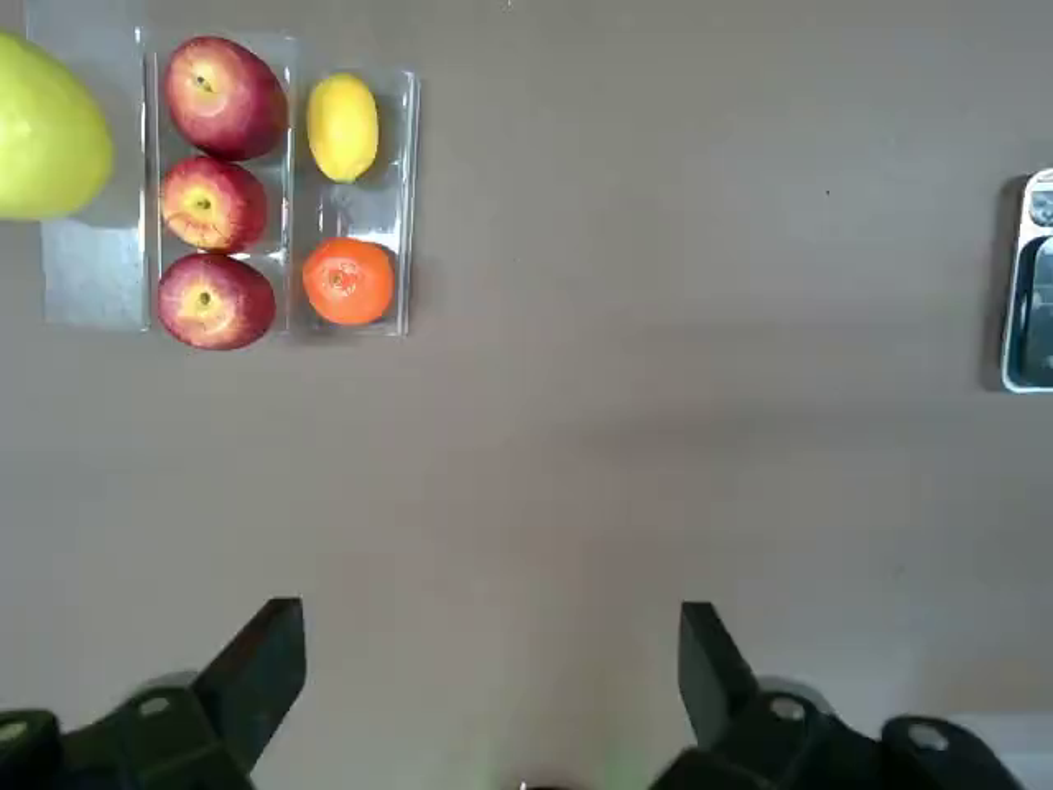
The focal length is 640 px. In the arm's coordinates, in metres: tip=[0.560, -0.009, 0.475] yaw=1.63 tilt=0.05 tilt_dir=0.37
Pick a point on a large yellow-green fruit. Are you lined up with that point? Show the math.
Large yellow-green fruit: pixel (48, 134)
Where the gripper would land: (522, 373)
Offset right in the image ≈ -0.286 m
Offset up in the image ≈ 0.175 m
Image right, in the arm's axes = (cos(yaw), sin(yaw)) = (cos(1.63), sin(1.63)) = (-0.059, 0.998)
Image up, in the arm's axes = (-sin(yaw), cos(yaw)) = (-0.998, -0.059)
Move = offset right × image right + offset up × image up = -0.286 × (-0.059, 0.998) + 0.175 × (-0.998, -0.059) = (-0.158, -0.296) m
Target = tip + move = (0.560, -0.009) + (-0.158, -0.296) = (0.402, -0.305) m
Length of the move = √((-0.158)² + (-0.296)²) = 0.336 m
Lined up (within 0.02 m)? 0.336 ≥ 0.02, so no
